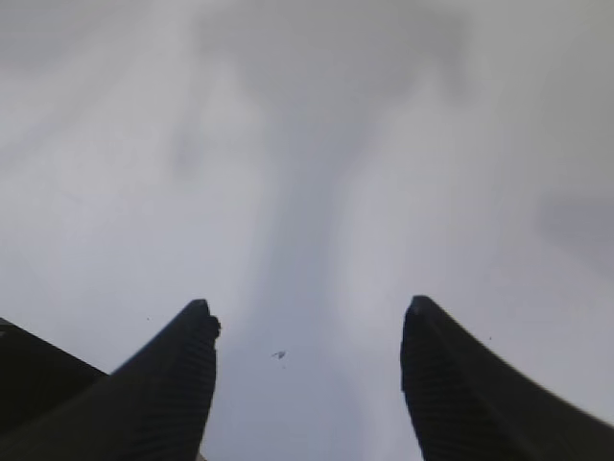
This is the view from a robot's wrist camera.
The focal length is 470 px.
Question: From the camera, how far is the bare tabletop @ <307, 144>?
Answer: I'd say 305 millimetres.

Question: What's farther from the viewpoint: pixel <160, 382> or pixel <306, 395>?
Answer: My answer is pixel <306, 395>.

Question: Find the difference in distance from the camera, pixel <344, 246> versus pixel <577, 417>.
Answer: Around 243 millimetres deeper.

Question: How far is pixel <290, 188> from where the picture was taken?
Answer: Roughly 309 millimetres.

